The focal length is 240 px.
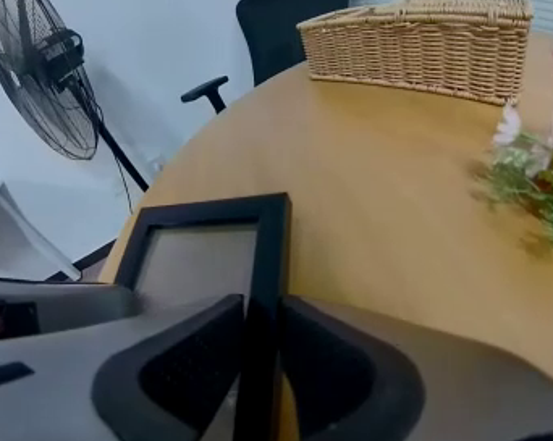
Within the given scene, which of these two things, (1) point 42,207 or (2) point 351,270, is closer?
(2) point 351,270

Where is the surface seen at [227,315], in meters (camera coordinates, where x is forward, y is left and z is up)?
(0.101, 0.020, -0.040)

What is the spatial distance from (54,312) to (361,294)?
143 millimetres

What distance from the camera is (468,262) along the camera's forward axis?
0.119 m

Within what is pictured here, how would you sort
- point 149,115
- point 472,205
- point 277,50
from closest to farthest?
point 472,205
point 277,50
point 149,115

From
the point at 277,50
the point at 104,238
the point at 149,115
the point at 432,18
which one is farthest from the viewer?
the point at 104,238

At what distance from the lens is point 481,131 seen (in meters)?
0.173

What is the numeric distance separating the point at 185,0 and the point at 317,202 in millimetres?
1142

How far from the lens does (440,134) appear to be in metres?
0.186

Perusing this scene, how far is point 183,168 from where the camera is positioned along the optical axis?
27.5cm

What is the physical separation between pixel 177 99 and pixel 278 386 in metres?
1.199

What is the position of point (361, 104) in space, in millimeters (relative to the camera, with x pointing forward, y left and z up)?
(258, -103, 134)

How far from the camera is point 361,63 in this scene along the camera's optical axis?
0.889ft

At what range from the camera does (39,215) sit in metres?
1.013

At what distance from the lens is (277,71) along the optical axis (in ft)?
2.968

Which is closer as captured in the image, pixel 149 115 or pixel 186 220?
pixel 186 220

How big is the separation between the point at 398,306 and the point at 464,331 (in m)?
0.036

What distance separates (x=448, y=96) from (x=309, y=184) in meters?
0.198

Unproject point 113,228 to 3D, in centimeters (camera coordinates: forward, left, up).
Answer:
(126.7, 93.7, -7.7)

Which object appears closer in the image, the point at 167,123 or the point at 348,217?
the point at 348,217

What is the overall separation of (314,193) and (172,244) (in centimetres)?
11.0

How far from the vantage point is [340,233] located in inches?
6.25

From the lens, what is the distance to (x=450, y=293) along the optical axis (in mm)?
114
